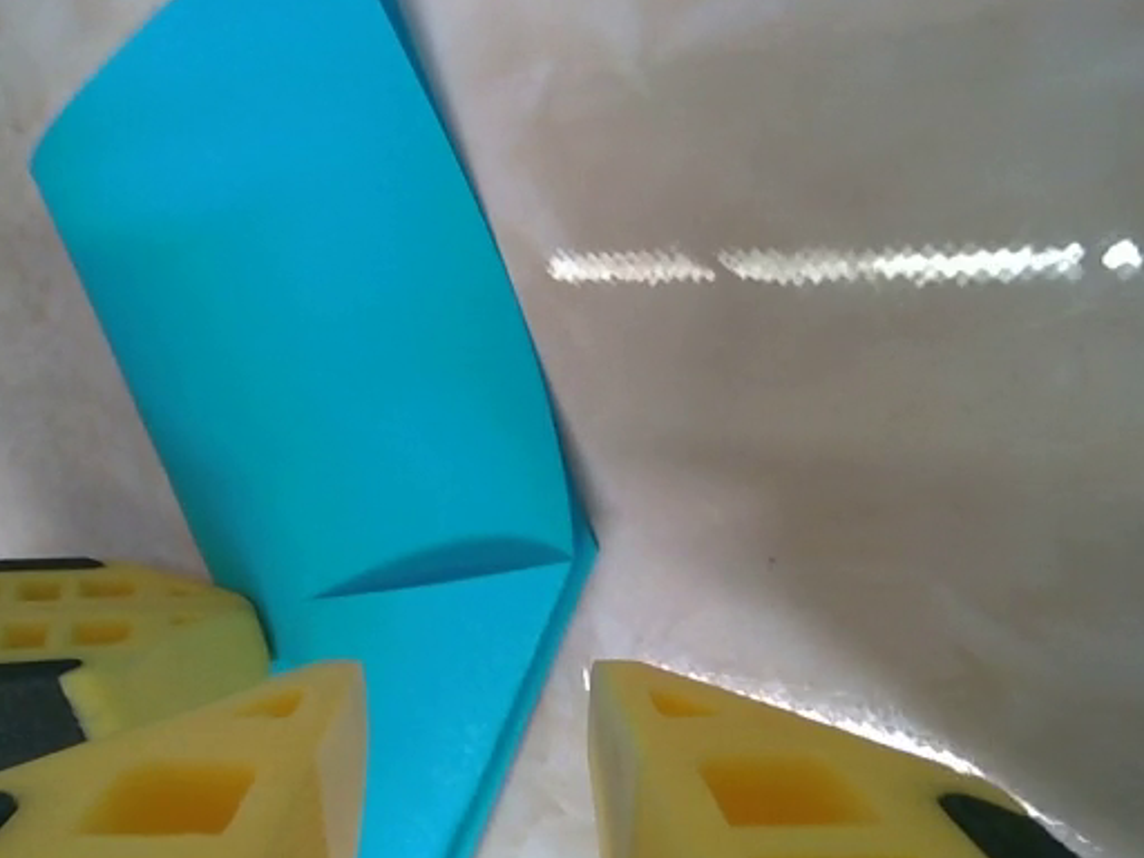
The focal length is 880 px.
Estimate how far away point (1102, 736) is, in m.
0.081
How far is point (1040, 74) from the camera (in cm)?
7.5
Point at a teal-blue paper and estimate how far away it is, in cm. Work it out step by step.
Pixel: (253, 182)
Edges: (172, 2), (509, 760)
Apparent span = √((509 − 172)² + (760 − 2)²) = 830 px
Physical span ≈ 13.4 cm
Distance = focal length × physical span ÷ apparent span = 880 × 13.4 ÷ 830 = 14.2 cm
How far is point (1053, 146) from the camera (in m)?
0.075
